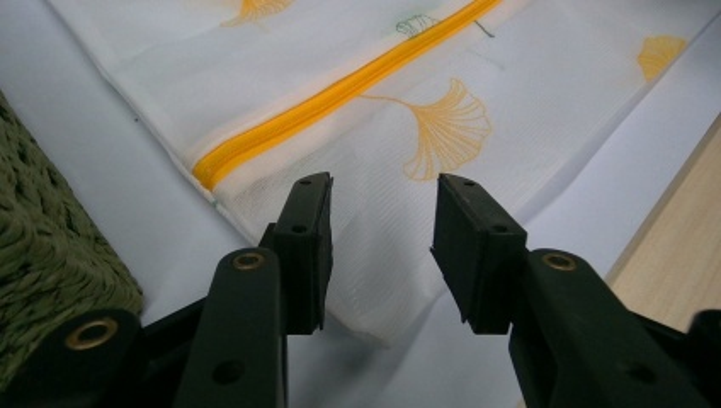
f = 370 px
Report the depth value at the spot at 694,262.
(1) 0.15 m
(2) 0.33 m
=> 1
does the spot at 165,158 sit closer to the lens than the spot at 102,284 does
(1) Yes
(2) No
=> 2
How far from the camera would you say the spot at 300,121 is?
(1) 0.71 m
(2) 0.15 m
(3) 0.42 m
(4) 0.25 m
=> 2
